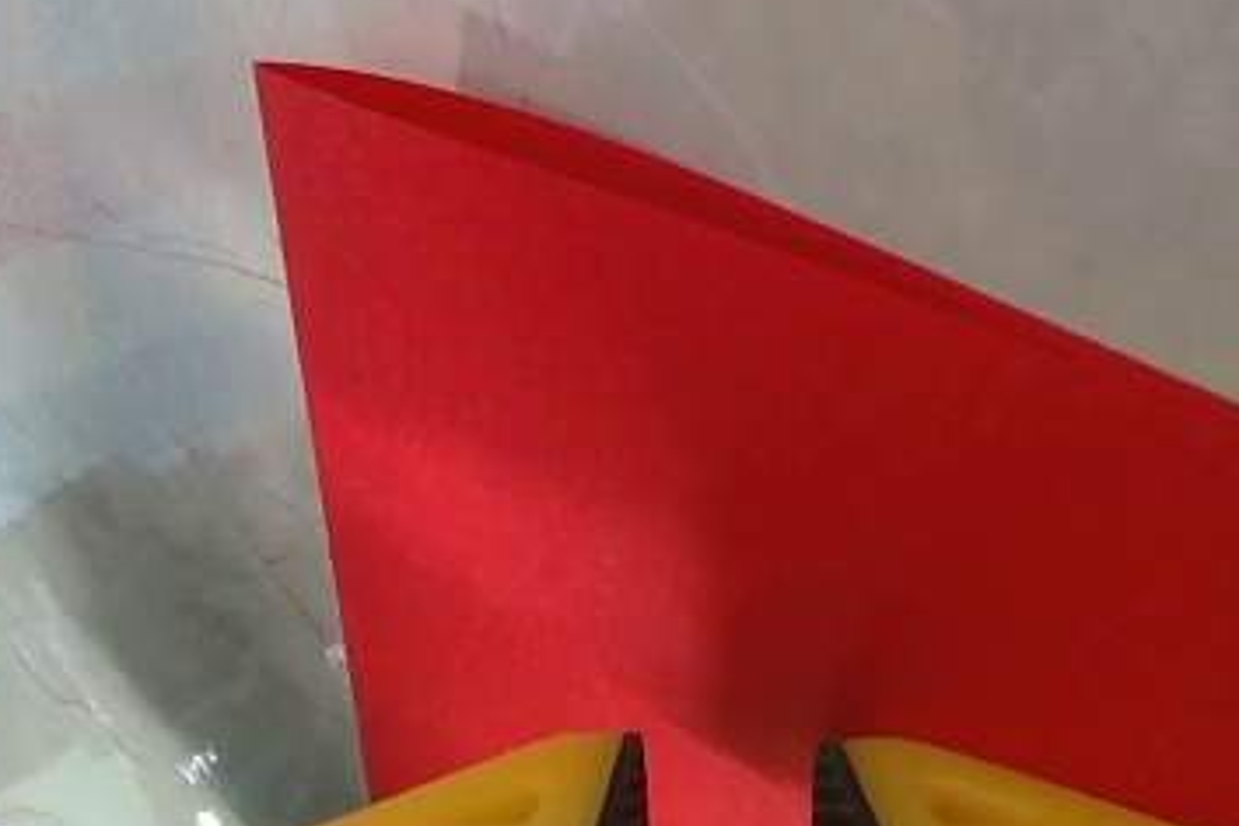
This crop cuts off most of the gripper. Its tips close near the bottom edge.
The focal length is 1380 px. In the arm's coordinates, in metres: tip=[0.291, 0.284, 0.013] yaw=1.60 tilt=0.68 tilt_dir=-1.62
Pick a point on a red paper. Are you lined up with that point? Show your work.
Red paper: at (701, 474)
Where the gripper would land if lowered straight down: (768, 778)
Gap right in the image ≈ -0.004 m
Gap up in the image ≈ 0.023 m
Image right, in the arm's axes = (cos(yaw), sin(yaw)) = (cos(1.60), sin(1.60)) = (-0.029, 1.000)
Image up, in the arm's axes = (-sin(yaw), cos(yaw)) = (-1.000, -0.029)
Move = gap right × image right + gap up × image up = -0.004 × (-0.029, 1.000) + 0.023 × (-1.000, -0.029) = (-0.023, -0.005) m
Target = tip + move = (0.291, 0.284) + (-0.023, -0.005) = (0.268, 0.279) m
Length of the move = √((-0.023)² + (-0.005)²) = 0.024 m
Lined up (within 0.02 m)? 0.024 ≥ 0.02, so no
